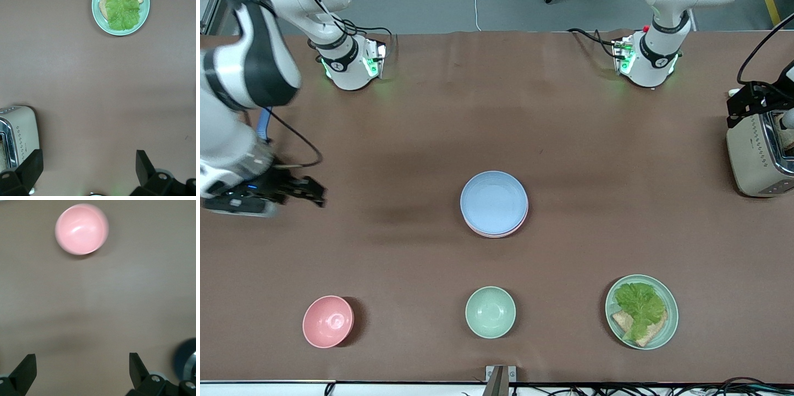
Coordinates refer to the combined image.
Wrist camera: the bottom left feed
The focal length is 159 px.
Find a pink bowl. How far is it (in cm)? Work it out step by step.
Location: (81, 229)
Edge pixels: (66, 209), (97, 249)
Span in pixels = √((97 - 66)² + (249 - 209)²) = 51 px
Actual span ≈ 13.9 cm
Depth = focal length · actual span / span in pixels = 159 · 13.9 / 51 = 43.3 cm
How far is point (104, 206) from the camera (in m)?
0.492
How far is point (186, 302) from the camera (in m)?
0.501
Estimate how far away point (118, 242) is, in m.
0.498
